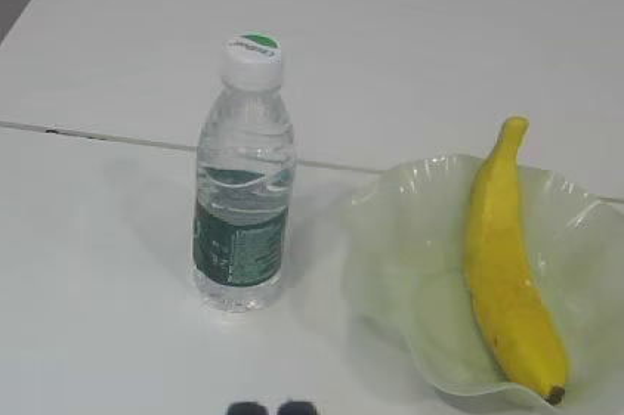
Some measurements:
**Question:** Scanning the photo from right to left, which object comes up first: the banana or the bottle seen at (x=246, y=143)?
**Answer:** The banana.

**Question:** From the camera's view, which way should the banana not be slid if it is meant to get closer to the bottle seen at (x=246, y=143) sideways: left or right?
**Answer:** Right.

